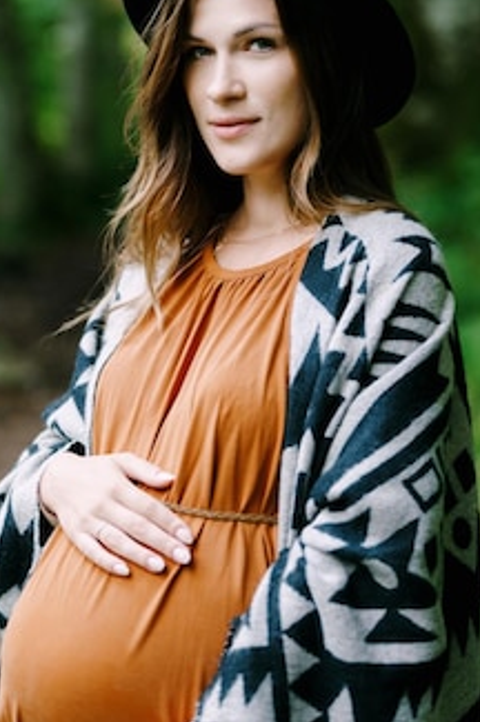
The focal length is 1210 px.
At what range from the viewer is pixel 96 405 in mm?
2258

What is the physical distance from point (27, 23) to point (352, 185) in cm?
1723

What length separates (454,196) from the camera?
329 inches

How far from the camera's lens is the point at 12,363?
29.9 feet

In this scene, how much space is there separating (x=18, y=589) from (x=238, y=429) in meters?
0.67

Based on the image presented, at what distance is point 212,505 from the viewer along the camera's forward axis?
1.99 meters

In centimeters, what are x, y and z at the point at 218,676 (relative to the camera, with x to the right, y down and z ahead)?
(-3, 47, 186)

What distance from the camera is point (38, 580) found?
7.12 feet

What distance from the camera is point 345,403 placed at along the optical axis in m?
1.89

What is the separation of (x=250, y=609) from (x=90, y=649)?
1.02ft

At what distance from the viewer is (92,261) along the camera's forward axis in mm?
13014

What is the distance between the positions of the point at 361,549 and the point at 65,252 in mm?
12291

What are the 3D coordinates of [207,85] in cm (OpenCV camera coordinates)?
(-6, -48, 210)

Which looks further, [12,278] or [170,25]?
[12,278]

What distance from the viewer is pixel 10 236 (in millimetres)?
14353

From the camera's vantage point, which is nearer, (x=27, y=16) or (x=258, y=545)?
(x=258, y=545)

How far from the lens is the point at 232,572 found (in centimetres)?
196

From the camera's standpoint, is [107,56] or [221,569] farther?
[107,56]

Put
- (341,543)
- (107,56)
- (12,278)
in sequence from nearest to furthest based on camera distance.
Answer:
(341,543), (12,278), (107,56)

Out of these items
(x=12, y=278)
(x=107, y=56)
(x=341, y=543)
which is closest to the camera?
(x=341, y=543)

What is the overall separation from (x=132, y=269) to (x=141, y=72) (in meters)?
0.39

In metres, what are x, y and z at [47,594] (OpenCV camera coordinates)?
(-0.33, 0.40, 2.12)

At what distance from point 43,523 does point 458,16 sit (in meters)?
7.09
